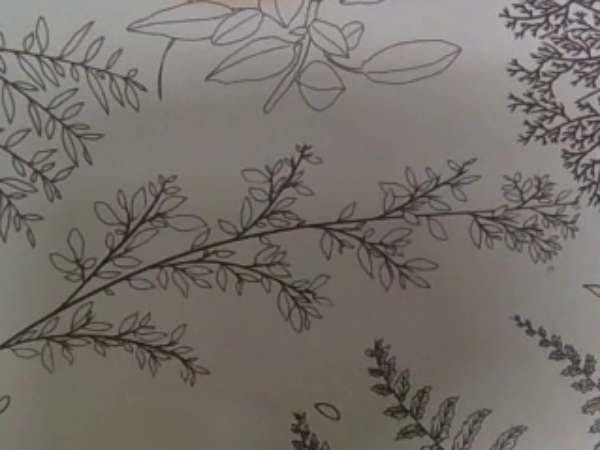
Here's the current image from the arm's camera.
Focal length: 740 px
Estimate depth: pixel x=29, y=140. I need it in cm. 14.3 cm from the camera.
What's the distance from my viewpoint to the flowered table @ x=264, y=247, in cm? The camera is 14.2 cm from the flowered table @ x=264, y=247.
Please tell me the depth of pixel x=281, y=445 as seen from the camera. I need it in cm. About 13.8 cm from the camera.
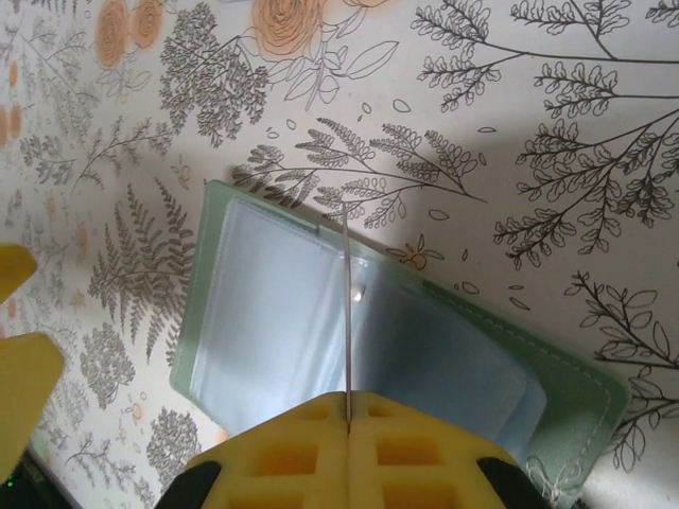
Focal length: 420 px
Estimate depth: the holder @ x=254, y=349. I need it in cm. 17.3 cm from the camera.
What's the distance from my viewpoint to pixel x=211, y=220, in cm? The camera is 18.8 cm from pixel x=211, y=220.
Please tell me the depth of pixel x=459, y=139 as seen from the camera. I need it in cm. About 12.0 cm from the camera.
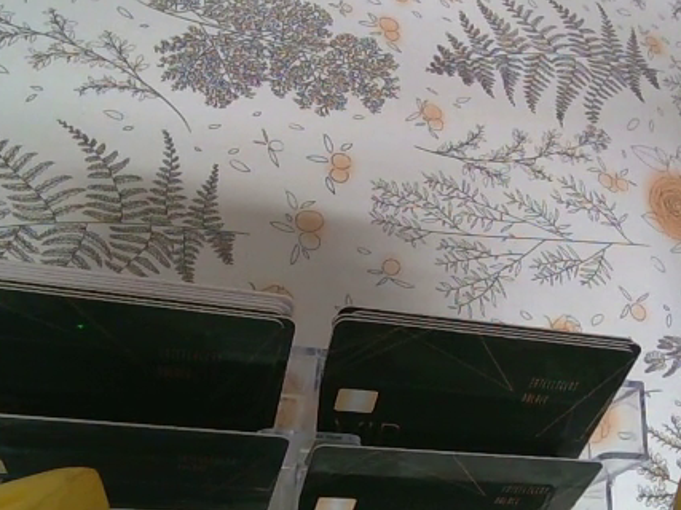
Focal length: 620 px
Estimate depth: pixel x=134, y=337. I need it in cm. 14.9 cm from the camera.
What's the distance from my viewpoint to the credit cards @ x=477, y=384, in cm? The camera is 16.8 cm from the credit cards @ x=477, y=384.
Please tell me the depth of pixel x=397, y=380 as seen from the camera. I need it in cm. About 16.6 cm from the camera.
